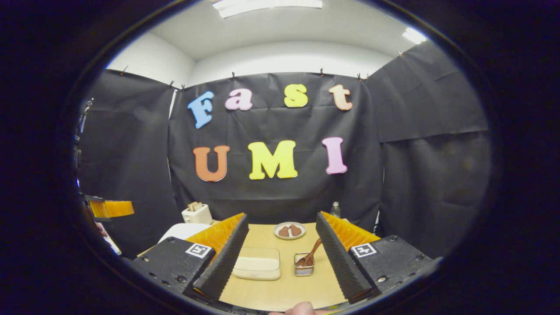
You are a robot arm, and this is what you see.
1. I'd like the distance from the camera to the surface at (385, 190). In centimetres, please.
90.6 centimetres.
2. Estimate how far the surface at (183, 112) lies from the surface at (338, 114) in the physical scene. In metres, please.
1.432 metres.
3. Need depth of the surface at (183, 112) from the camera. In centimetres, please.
102.6 centimetres.
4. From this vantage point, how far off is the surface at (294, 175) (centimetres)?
104.3 centimetres.
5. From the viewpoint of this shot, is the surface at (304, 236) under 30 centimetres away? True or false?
False.
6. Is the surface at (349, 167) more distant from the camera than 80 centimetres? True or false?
True.
